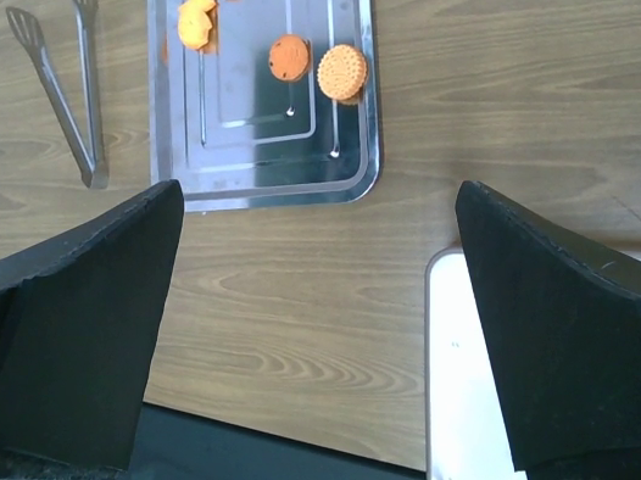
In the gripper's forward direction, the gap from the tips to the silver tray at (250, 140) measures 27.5 centimeters.
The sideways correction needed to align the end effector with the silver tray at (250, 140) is 6.8 centimeters left.
